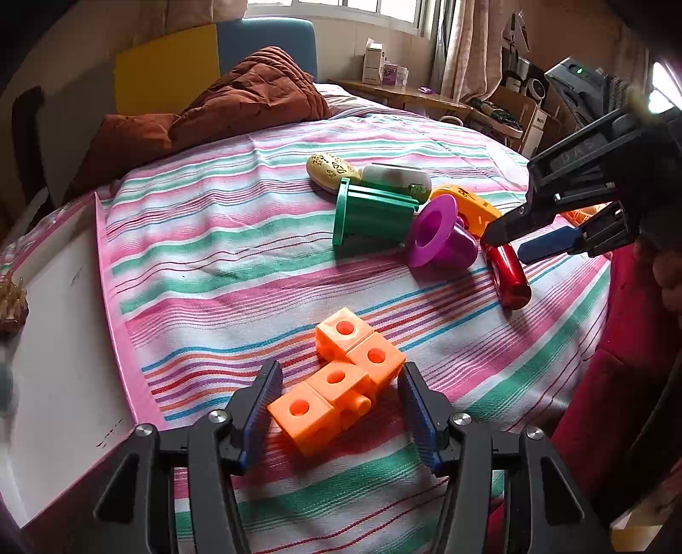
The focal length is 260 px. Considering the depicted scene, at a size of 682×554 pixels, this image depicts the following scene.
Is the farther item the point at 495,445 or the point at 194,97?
the point at 194,97

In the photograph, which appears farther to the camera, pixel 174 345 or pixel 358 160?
pixel 358 160

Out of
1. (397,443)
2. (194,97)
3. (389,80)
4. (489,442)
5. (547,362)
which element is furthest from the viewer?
(389,80)

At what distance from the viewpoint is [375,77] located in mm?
849

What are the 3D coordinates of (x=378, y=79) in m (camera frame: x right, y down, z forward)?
(0.175, -0.971, 0.853)

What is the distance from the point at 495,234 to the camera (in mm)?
150

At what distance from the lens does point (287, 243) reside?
0.185 m

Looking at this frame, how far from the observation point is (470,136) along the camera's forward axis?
496 mm

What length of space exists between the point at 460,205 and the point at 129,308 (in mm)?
277

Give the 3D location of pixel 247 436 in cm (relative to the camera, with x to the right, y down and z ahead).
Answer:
(-2.8, 4.3, 6.9)

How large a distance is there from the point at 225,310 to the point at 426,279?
13.0 centimetres

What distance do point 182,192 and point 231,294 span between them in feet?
0.567

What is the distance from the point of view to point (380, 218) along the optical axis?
0.180 metres

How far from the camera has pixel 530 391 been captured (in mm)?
117

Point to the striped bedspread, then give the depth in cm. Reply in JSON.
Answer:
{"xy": [222, 238], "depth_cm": 18.2}

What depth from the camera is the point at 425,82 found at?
3.884 feet

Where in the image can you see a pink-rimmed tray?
(64, 341)

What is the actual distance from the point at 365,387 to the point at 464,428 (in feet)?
0.145

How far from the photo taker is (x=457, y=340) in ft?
0.466
